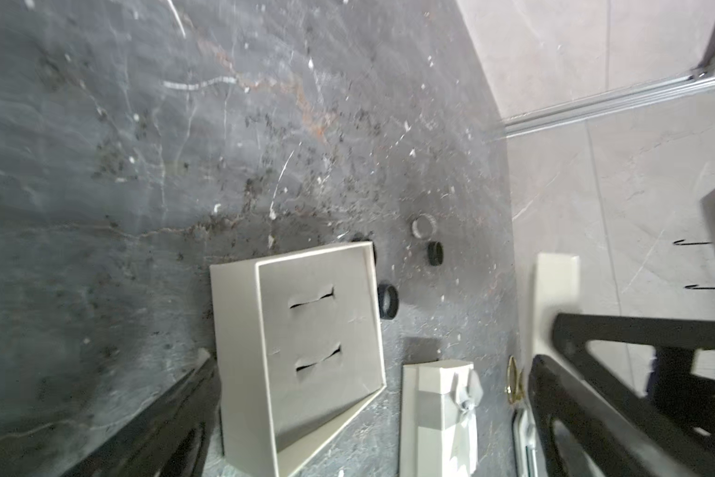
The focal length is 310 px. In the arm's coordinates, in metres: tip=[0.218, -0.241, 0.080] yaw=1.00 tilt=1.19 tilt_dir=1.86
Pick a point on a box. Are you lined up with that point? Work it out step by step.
Box: at (294, 304)
Going straight down, the gripper lands at: (271, 367)
Error right in the image ≈ 0.009 m
Error up in the image ≈ 0.021 m
Image right, in the arm's axes = (cos(yaw), sin(yaw)) = (cos(1.00), sin(1.00)) = (0.540, 0.841)
Image up, in the arm's axes = (-sin(yaw), cos(yaw)) = (-0.841, 0.540)
Move = error right × image right + error up × image up = 0.009 × (0.540, 0.841) + 0.021 × (-0.841, 0.540) = (-0.013, 0.019) m
Target = tip + move = (0.218, -0.241) + (-0.013, 0.019) = (0.205, -0.222) m
Distance to move = √((-0.013)² + 0.019²) = 0.023 m
Lined up (within 0.02 m)? 0.023 ≥ 0.02, so no
